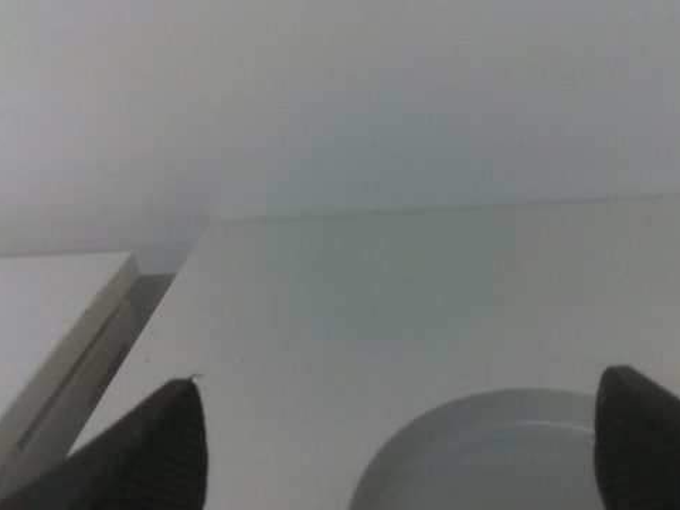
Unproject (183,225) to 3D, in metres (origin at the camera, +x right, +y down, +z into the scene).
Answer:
(-0.158, -0.030, 0.664)

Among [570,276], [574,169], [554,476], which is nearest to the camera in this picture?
[554,476]

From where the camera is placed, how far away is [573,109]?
0.573 m

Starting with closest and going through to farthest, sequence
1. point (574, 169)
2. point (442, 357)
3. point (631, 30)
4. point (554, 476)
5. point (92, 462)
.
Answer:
point (92, 462) → point (554, 476) → point (442, 357) → point (631, 30) → point (574, 169)

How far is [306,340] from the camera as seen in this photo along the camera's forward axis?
18.03 inches

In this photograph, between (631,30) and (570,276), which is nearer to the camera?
(570,276)

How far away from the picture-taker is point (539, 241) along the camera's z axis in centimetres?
55.2

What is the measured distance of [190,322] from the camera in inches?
19.59

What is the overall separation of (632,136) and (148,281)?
18.92 inches

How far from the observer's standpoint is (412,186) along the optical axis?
62.0 centimetres

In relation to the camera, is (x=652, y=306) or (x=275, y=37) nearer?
(x=652, y=306)

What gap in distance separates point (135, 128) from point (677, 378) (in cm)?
50.1

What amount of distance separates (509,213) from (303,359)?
27.7 cm

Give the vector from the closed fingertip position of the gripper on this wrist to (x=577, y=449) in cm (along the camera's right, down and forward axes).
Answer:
(11.5, 7.2, 21.6)

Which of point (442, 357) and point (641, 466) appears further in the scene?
point (442, 357)

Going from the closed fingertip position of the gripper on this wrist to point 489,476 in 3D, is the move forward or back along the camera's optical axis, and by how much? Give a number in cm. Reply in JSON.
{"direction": "forward", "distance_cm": 20.8}

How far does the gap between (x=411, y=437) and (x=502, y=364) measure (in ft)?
0.317

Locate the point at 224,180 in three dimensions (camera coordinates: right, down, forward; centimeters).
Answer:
(-11.2, -7.3, 63.5)

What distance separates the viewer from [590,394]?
1.229 ft

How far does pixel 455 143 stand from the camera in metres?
0.596

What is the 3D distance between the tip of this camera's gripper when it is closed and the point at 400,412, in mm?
269

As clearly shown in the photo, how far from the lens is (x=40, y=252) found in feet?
2.274

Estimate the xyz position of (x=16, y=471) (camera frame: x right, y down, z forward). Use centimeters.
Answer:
(-20.6, 13.8, 42.5)

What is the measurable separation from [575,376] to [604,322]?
0.066m

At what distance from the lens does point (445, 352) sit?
428 mm

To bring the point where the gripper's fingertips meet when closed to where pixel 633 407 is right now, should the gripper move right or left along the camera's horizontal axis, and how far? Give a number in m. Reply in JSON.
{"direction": "right", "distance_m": 0.035}

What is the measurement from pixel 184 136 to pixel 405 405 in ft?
1.182
